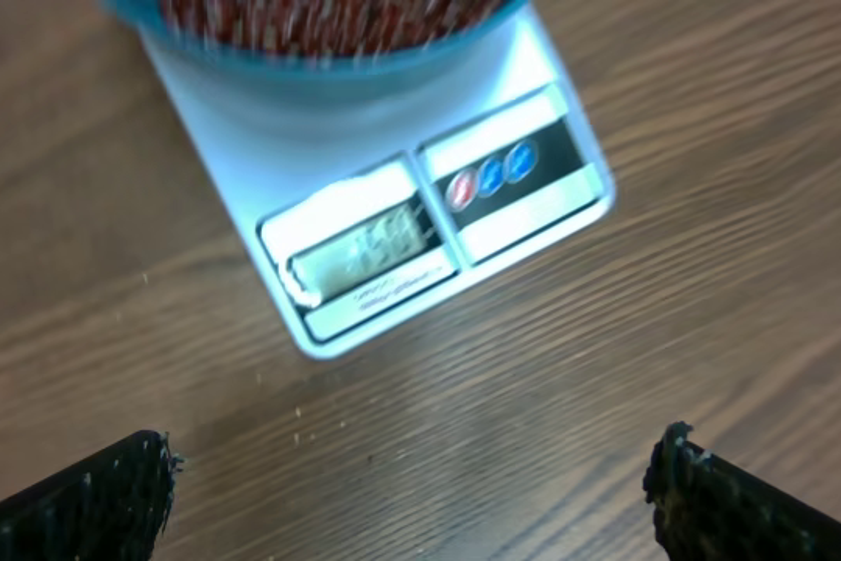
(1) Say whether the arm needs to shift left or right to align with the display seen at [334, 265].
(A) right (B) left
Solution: B
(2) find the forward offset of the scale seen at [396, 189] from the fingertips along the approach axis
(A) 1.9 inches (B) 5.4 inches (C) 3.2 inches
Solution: B
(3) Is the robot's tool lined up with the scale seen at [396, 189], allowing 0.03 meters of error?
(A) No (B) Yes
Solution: B
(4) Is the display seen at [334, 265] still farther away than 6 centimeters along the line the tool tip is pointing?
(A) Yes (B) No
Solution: A
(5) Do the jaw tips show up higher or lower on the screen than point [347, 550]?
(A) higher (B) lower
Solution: A
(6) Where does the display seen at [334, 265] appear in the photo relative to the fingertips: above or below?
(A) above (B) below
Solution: A
